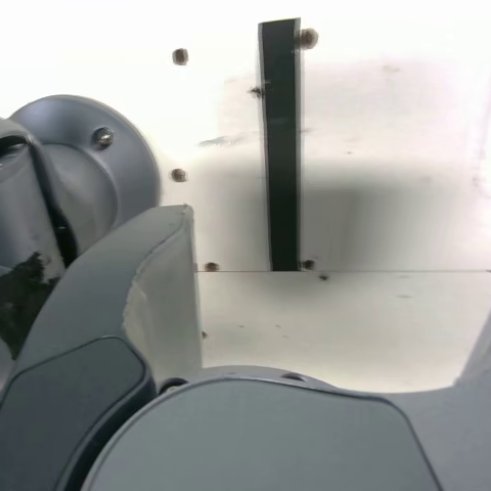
Measured from the camera, the straight black strip @ (280, 143) is 224 mm away.
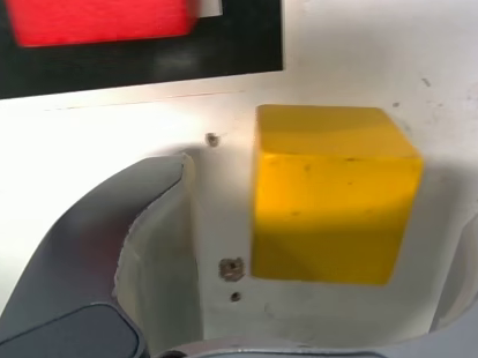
Measured from the camera, the yellow cube @ (335, 195) is 115 mm away.
